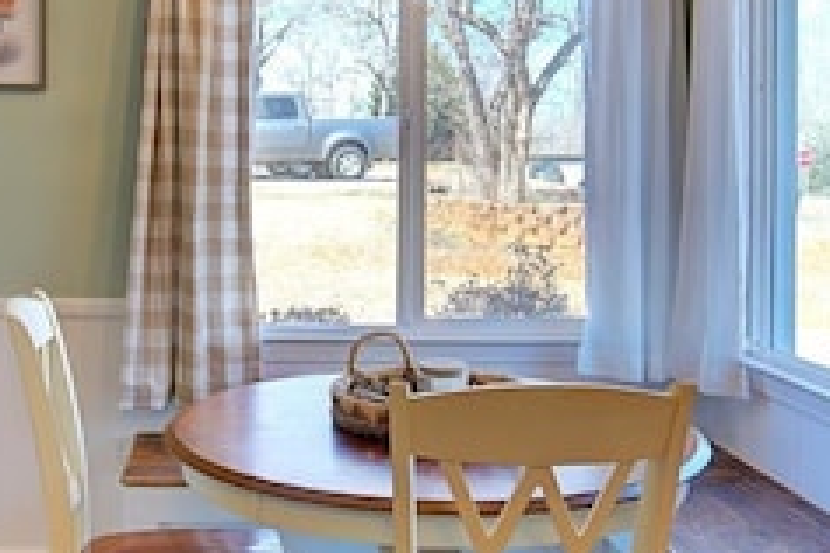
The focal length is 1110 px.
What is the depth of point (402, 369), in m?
2.26
